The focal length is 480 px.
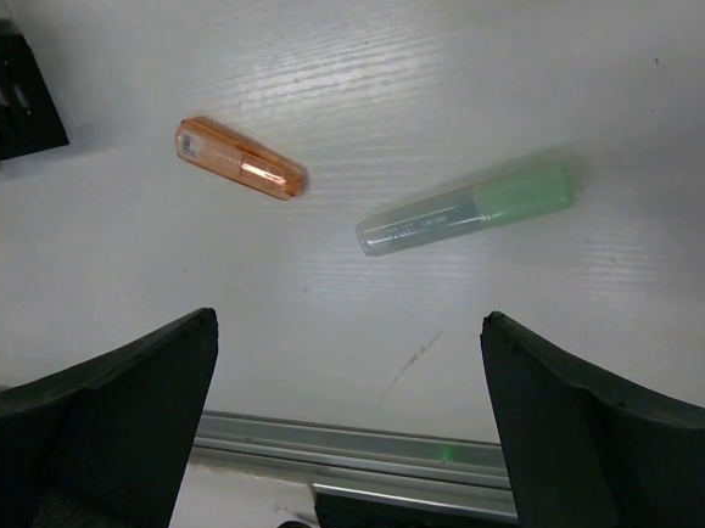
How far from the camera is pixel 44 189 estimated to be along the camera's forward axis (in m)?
0.381

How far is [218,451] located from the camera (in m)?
0.451

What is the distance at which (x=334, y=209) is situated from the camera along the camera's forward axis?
0.292m

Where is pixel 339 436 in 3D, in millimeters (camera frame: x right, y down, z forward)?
(-10, 136, 378)

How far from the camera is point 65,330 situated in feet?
1.490

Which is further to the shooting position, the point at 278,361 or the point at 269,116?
the point at 278,361

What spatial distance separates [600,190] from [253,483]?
37.7 centimetres

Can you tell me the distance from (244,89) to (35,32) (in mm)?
162

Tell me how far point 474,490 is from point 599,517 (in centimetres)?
31.9

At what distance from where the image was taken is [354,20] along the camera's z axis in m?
0.241

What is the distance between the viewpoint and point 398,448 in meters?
0.362

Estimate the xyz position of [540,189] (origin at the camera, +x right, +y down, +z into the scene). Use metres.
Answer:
(0.090, -0.036, 0.227)

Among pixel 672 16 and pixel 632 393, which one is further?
pixel 672 16

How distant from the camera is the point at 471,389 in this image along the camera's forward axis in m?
0.310

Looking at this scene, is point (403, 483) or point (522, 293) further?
point (403, 483)

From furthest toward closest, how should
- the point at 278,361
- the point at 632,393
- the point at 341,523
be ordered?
the point at 341,523 → the point at 278,361 → the point at 632,393

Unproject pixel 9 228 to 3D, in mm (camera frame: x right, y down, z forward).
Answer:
(-299, -31, 420)

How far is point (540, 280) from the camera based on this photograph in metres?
0.262

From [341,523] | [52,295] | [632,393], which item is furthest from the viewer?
[52,295]

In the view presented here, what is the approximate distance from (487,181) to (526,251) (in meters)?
0.045

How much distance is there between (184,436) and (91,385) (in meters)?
0.043

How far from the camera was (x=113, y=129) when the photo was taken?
1.084ft

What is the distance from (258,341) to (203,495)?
0.218 m
